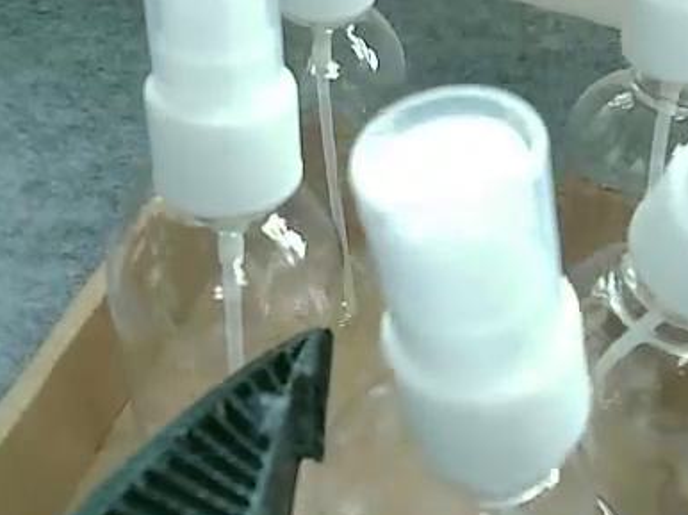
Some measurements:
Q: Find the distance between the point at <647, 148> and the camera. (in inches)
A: 6.4
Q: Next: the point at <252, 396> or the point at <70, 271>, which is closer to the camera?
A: point at <252, 396>
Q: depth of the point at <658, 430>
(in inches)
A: 5.2
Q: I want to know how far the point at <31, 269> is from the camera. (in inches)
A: 9.8
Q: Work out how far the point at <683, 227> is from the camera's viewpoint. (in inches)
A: 4.1
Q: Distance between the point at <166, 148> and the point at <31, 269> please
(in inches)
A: 5.8
